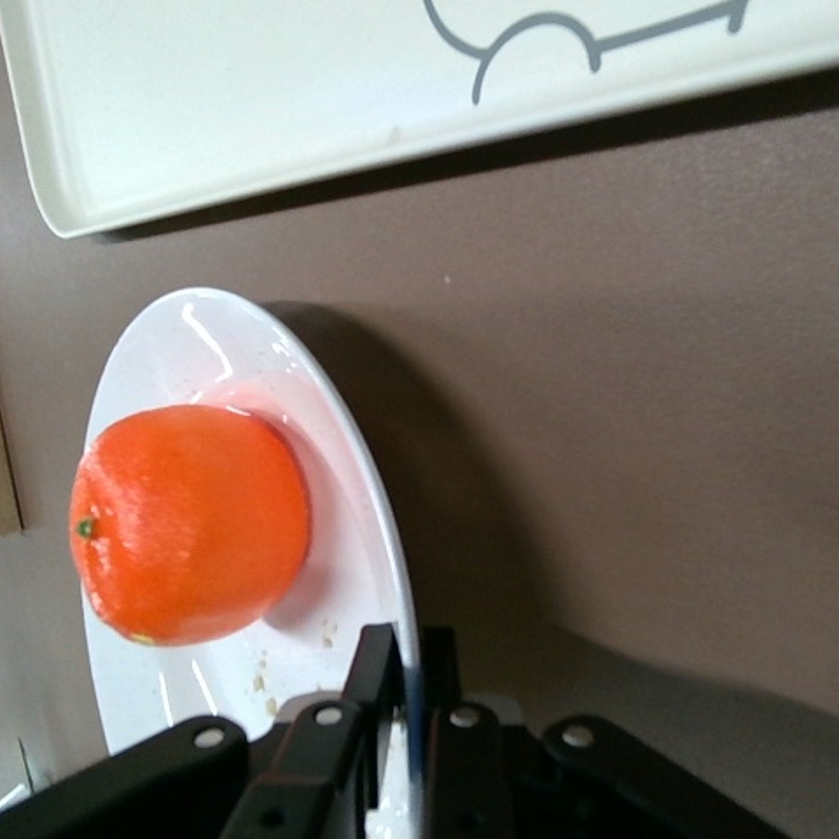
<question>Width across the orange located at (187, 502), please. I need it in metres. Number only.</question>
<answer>0.065</answer>
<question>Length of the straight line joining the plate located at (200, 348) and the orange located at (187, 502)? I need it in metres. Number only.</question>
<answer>0.050</answer>
